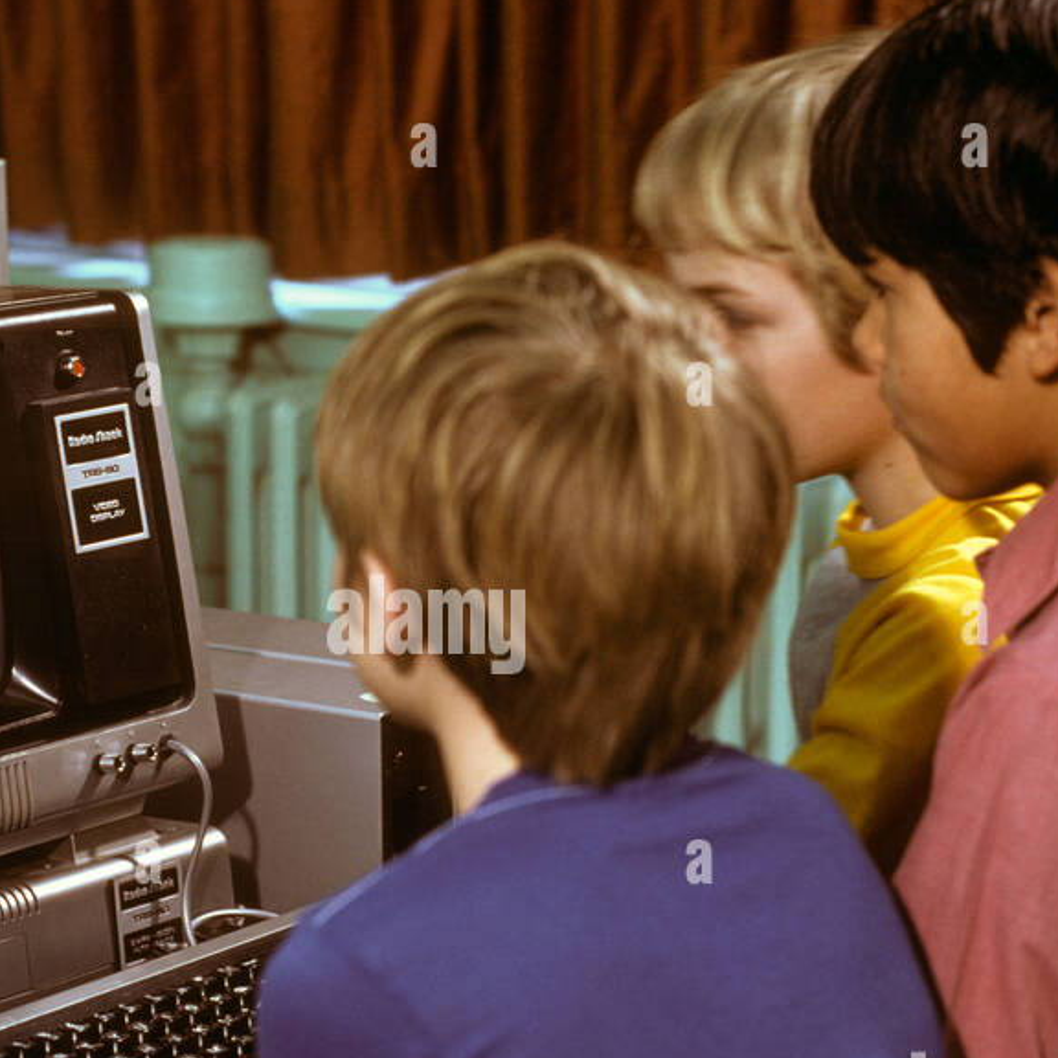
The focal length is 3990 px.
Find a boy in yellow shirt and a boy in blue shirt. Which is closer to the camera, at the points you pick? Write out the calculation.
Boy in yellow shirt: at (834, 427), depth ≈ 214.7 cm
Boy in blue shirt: at (583, 924), depth ≈ 164.1 cm
Depths: 164.1 < 214.7
Answer: boy in blue shirt
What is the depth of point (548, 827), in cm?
166.7
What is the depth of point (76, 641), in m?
2.187
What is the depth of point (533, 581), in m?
1.677
